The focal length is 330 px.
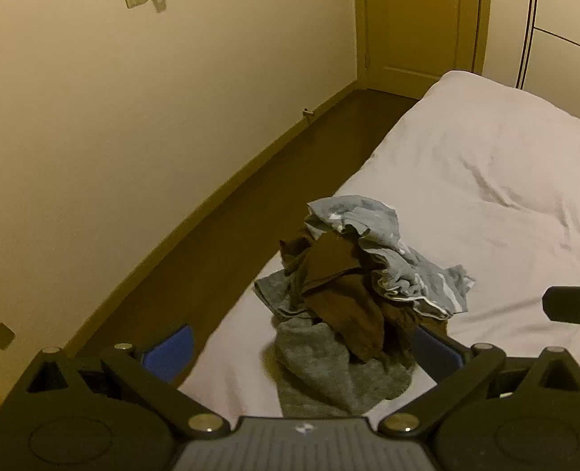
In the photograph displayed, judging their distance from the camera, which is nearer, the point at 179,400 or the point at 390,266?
the point at 179,400

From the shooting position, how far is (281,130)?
70.20 inches

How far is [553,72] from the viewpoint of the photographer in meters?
1.38

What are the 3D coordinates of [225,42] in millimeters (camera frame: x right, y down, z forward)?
(-276, -814, 1241)

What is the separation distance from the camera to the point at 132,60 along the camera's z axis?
0.95 meters

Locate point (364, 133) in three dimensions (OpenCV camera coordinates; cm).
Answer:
(43.7, -60.4, 190.3)

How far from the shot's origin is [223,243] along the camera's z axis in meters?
1.44

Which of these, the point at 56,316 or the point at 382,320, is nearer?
the point at 382,320

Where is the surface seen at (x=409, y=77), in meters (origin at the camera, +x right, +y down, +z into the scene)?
(0.805, -1.098, 2.039)

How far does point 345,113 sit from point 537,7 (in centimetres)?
146.5

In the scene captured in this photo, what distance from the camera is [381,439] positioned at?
5.4 centimetres

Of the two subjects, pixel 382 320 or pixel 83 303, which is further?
pixel 83 303

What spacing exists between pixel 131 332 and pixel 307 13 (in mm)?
1785

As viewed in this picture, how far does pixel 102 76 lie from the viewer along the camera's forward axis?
2.905ft

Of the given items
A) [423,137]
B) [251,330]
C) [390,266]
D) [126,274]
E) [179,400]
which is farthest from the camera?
[126,274]

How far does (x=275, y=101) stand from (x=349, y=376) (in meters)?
1.55

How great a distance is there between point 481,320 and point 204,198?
129.1 centimetres

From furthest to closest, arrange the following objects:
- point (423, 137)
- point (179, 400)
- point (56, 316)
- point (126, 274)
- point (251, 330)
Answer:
point (126, 274) → point (56, 316) → point (423, 137) → point (251, 330) → point (179, 400)

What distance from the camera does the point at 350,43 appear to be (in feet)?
6.60

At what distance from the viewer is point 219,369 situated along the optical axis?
1.437 ft

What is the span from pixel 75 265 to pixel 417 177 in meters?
1.14

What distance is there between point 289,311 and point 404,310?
0.15 meters

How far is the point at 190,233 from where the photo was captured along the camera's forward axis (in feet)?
4.94
